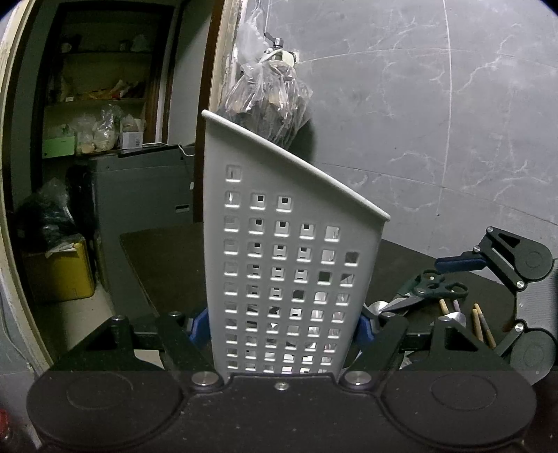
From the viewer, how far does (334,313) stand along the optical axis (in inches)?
4.41

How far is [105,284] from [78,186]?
0.62 m

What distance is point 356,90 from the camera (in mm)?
529

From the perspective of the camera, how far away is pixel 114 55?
1.21m

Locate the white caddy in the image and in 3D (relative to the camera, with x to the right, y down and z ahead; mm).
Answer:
[289,264], at (3, 9, 104)

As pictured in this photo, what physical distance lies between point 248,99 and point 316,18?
15.26 inches

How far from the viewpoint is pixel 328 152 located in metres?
0.63

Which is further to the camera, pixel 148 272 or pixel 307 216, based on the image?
pixel 148 272

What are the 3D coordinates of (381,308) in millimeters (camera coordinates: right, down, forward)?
(108, 73, 261)

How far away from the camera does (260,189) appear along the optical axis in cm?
9.5

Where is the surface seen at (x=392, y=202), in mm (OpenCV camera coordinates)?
(240, -84, 528)

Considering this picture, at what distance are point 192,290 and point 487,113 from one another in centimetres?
57.1

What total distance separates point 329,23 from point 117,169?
2.982ft

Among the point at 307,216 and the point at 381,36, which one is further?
the point at 381,36

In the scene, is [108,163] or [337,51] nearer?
[337,51]

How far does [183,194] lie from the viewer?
112.9cm

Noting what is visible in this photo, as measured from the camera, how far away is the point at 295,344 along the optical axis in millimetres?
119

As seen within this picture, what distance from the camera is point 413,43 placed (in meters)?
0.39
